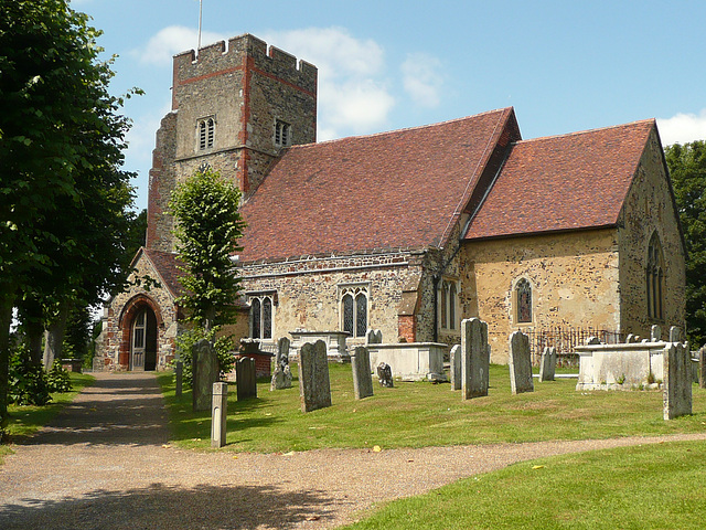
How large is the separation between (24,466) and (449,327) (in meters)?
19.6

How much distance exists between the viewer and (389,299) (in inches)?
1094

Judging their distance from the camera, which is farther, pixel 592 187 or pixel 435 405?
pixel 592 187

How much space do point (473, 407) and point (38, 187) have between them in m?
8.39

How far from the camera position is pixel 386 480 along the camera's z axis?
28.0 ft

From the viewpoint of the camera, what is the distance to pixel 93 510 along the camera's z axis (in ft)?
25.3

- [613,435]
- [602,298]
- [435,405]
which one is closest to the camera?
[613,435]

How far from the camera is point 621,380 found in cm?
1502

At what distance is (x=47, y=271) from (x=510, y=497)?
8673mm

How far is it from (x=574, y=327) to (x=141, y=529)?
842 inches

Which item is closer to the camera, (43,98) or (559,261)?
(43,98)

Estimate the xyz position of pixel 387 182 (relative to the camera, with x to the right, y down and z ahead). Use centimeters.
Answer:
(148, -349, 3161)

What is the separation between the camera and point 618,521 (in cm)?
646

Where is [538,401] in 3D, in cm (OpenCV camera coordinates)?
(338, 248, 1354)

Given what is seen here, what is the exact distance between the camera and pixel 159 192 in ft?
131

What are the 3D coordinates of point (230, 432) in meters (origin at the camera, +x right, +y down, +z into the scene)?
(-2.28, 3.10, 13.80)

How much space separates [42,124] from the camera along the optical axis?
12.0m

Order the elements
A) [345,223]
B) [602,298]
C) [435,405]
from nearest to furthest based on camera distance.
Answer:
[435,405] < [602,298] < [345,223]

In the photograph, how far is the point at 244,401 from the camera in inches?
737

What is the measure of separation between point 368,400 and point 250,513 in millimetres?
8380

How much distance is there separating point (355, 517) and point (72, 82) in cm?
923

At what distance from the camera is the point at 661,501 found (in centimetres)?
689
